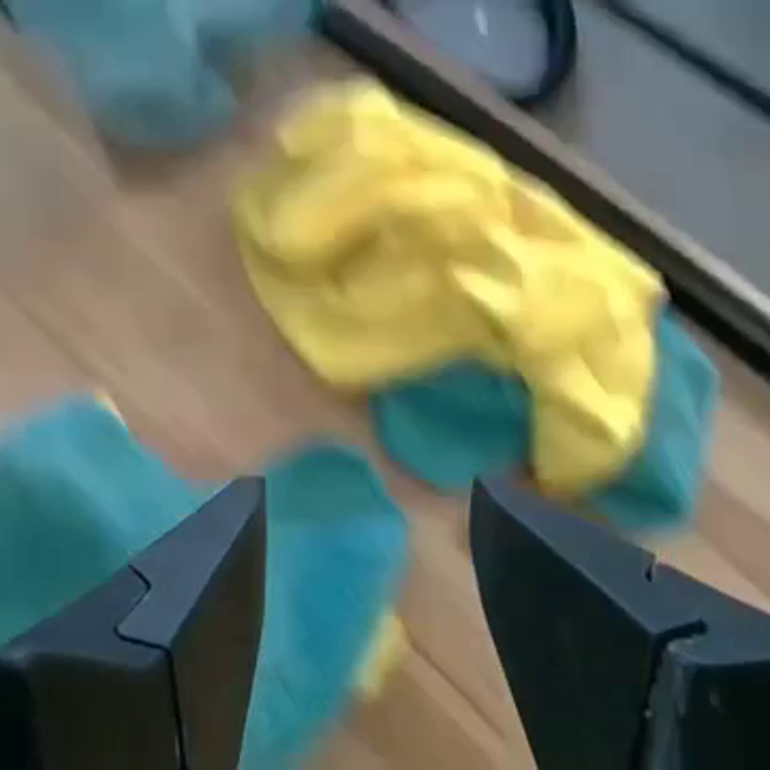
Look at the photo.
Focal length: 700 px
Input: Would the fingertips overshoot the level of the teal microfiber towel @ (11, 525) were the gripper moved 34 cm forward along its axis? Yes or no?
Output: Yes.
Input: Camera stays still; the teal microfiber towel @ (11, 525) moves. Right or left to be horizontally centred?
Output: Right.
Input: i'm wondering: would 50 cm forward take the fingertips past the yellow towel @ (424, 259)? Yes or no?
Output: Yes.
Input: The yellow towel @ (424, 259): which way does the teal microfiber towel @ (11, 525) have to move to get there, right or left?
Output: Right.
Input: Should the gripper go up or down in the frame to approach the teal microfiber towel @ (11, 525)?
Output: Down.
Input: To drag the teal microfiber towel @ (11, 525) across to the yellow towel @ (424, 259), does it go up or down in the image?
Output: Up.
